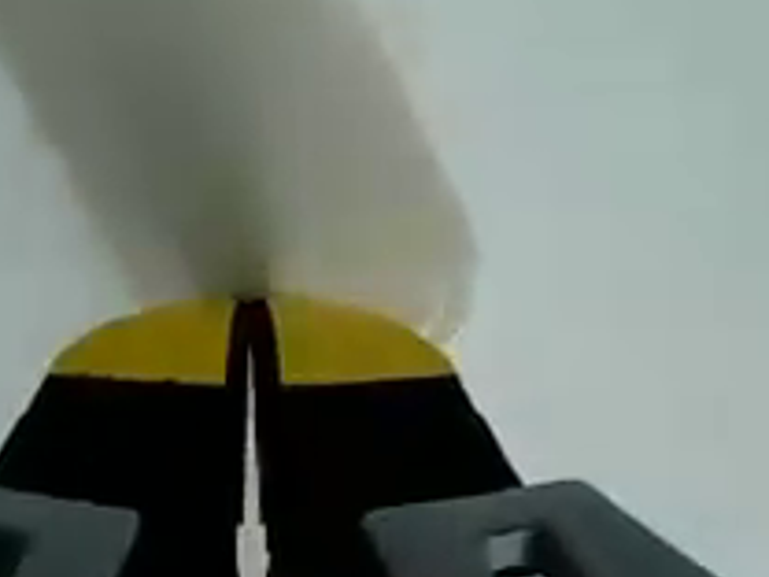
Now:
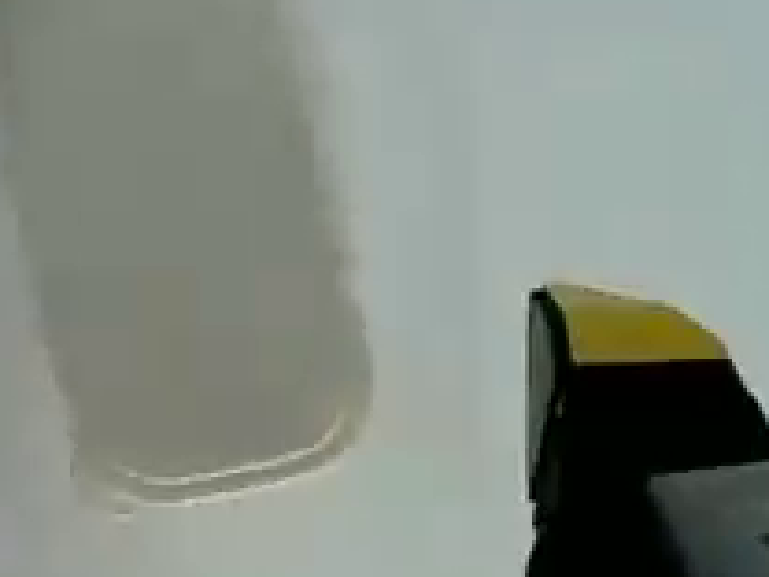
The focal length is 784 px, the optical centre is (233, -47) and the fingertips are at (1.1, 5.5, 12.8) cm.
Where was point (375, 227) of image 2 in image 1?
[422, 73]
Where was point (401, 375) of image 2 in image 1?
[497, 225]
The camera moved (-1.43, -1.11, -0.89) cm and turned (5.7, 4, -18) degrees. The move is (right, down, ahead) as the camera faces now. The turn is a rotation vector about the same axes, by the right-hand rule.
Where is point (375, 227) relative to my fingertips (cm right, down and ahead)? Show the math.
Same point in image 1: (422, 73)
Lens distortion: large, but it mostly cancels out here
Without the rotation = (422, 73) rotated by (-5.7, -4, 18) degrees = (311, 196)
Shift in x = 311 − 375 = -64 px
Pixels from centre = 311 − 233 = 78 px
Depth = (focal length × move right − pixels from centre × move ahead) ÷ shift = (784 × (-1.43) − 78 × (-0.89)) ÷ (-64) = (-1121.12 − (-69.42)) ÷ (-64) = -1051.7 ÷ (-64) = 16.4 cm
Right of the camera ≈ 3.1 cm
Down from the camera ≈ 6.1 cm
From the fingertips = (right, down, depth) − fingertips = (3.1, 6.1, 16.4) − (1.1, 5.5, 12.8) = (2.0, 0.6, 3.6) cm
Between the fingers? no
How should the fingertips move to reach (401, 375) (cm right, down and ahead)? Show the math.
Same point in image 1: (497, 225)
Lens distortion: too large to triangulate
Depth ≈ 15.2 cm
Right of the camera ≈ 3.7 cm
Down from the camera ≈ 9.3 cm
From the fingertips = (right, down, depth) − fingertips = (3.7, 9.3, 15.2) − (1.1, 5.5, 12.8) = (2.6, 3.8, 2.4) cm
Between the fingers? no
